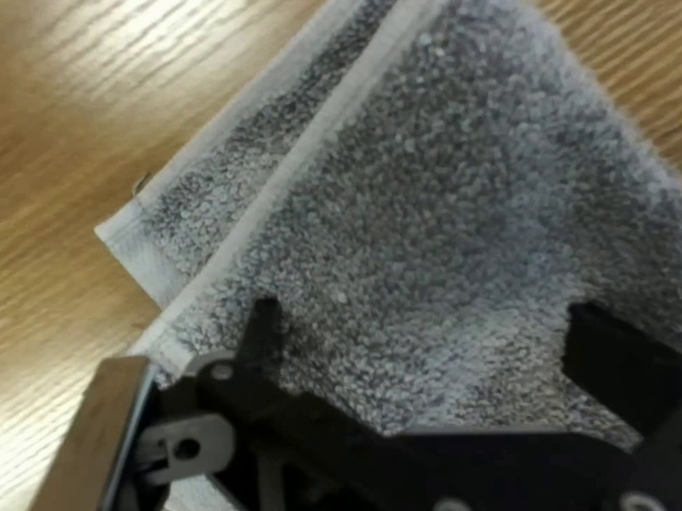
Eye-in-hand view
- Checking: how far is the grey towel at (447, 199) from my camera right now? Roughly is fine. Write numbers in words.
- Fifteen centimetres.
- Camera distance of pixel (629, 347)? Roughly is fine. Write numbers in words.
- Thirteen centimetres.
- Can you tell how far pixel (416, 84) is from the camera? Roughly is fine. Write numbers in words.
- Fourteen centimetres.
